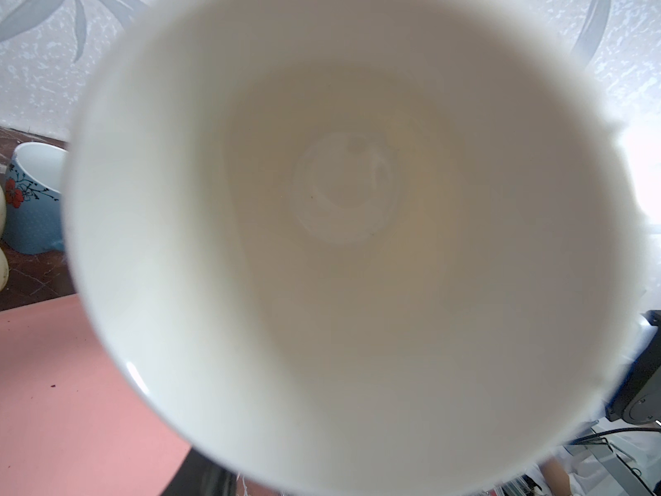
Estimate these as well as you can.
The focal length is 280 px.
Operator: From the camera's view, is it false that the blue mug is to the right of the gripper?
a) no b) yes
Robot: b) yes
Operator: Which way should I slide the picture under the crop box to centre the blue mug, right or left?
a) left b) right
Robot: b) right
